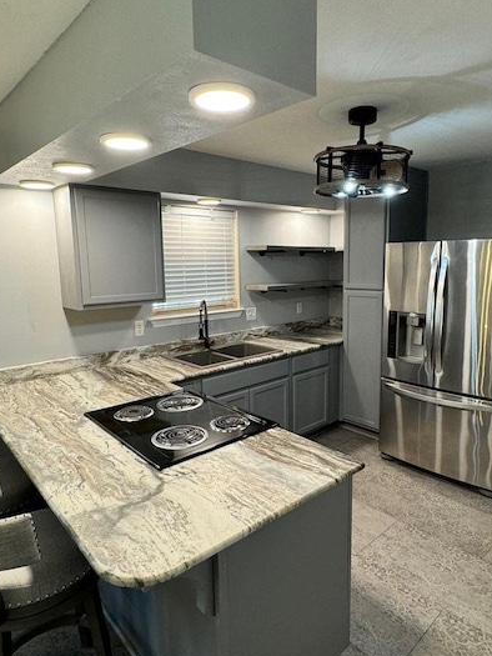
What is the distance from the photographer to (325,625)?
1571mm

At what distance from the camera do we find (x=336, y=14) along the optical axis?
1.40 metres

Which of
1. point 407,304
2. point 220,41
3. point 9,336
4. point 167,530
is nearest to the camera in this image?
point 220,41

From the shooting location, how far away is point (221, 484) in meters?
1.42

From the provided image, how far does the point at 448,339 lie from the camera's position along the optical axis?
2991mm

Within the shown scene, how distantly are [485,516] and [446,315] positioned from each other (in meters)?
1.36

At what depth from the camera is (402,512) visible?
2.77 meters

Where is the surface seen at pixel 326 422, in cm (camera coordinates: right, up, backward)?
(78, -89, -397)

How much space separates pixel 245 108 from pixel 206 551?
4.18 ft

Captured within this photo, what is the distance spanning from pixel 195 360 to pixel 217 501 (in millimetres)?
2235

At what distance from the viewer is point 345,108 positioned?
7.27 ft

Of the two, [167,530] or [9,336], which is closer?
[167,530]

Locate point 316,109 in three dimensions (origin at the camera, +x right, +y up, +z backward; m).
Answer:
(0.39, 1.16, -2.24)

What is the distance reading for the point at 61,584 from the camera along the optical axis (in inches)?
57.6

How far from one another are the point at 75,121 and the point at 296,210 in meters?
2.92

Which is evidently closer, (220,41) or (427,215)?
(220,41)

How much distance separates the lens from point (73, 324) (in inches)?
116

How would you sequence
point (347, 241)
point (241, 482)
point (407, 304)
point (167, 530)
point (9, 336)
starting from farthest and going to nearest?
point (347, 241) > point (407, 304) > point (9, 336) > point (241, 482) > point (167, 530)

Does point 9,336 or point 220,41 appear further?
point 9,336

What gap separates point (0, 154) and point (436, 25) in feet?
6.81

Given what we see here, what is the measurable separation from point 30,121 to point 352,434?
3.43m

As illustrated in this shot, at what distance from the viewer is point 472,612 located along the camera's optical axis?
1951mm

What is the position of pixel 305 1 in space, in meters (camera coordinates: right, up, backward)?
(0.18, 0.94, -1.22)
